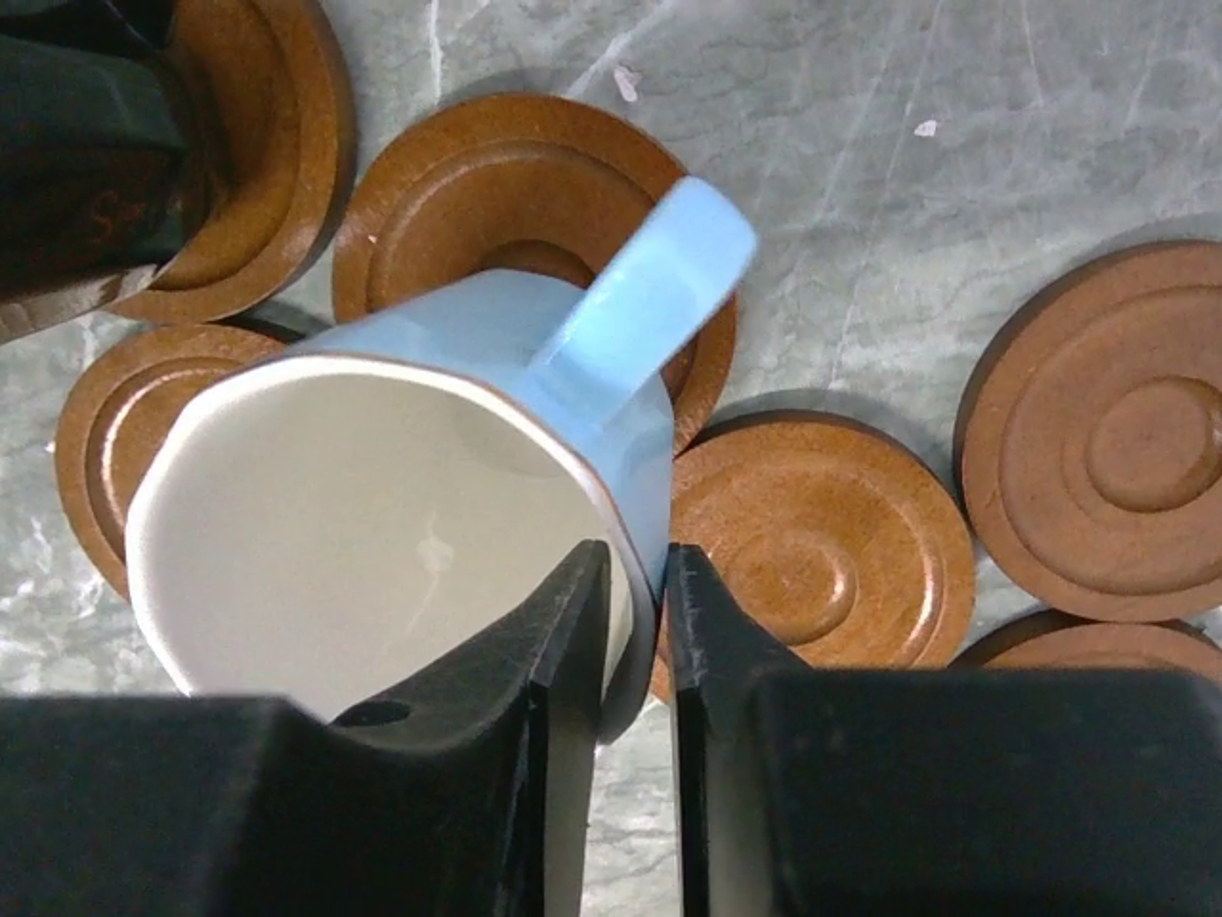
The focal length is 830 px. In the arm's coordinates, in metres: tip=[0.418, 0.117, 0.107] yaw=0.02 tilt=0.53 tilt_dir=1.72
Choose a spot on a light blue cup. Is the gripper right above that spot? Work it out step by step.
Light blue cup: pixel (384, 476)
Going straight down, the gripper lands at: (678, 416)
Error right in the image ≈ -0.057 m
Error up in the image ≈ 0.006 m (measured parallel to the ground, though from here the point appears below the landing spot)
Image right, in the arm's axes = (cos(yaw), sin(yaw)) = (cos(0.02), sin(0.02)) = (1.000, 0.020)
Image up, in the arm's axes = (-sin(yaw), cos(yaw)) = (-0.020, 1.000)
Move = error right * image right + error up * image up = -0.057 * (1.000, 0.020) + 0.006 * (-0.020, 1.000) = (-0.057, 0.005) m
New position = tip + move = (0.418, 0.117) + (-0.057, 0.005) = (0.361, 0.122) m
Distance to move = sqrt((-0.057)^2 + 0.005^2) = 0.057 m
Lined up (within 0.02 m)? 0.057 >= 0.02, so no
